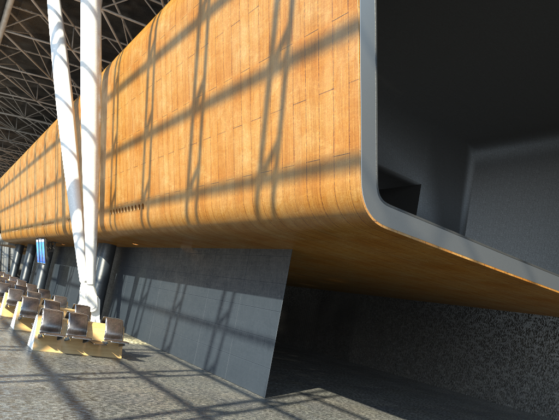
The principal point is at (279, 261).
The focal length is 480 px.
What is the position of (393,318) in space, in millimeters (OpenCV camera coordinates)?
(4954, 2407, 20847)

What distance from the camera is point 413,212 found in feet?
51.4

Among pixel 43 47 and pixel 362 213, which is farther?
pixel 43 47

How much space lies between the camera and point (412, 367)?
19541 millimetres

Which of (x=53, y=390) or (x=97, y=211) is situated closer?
(x=53, y=390)

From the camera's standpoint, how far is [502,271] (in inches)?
307

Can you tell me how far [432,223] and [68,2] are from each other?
2993cm

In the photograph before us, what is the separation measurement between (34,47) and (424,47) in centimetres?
3336

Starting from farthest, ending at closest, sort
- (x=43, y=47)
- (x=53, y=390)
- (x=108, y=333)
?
(x=43, y=47) → (x=108, y=333) → (x=53, y=390)

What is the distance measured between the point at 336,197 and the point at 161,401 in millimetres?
4256

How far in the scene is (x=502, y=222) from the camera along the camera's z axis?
16088 millimetres

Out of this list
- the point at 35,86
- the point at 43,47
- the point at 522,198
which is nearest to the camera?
the point at 522,198

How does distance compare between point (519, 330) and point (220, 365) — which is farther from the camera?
point (519, 330)

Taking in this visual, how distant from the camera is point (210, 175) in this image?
9.04 meters

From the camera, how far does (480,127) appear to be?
15.6m

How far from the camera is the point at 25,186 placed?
27342 millimetres

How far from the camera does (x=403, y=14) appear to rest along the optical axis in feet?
33.4

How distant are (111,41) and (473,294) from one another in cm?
3085

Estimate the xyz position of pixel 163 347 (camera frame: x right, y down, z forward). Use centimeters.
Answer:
(-335, 245, 1389)

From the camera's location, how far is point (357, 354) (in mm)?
22118

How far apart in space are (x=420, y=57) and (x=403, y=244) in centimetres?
692

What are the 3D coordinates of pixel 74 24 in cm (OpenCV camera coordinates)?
(-1319, -1529, 3097)

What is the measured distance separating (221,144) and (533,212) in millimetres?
11304
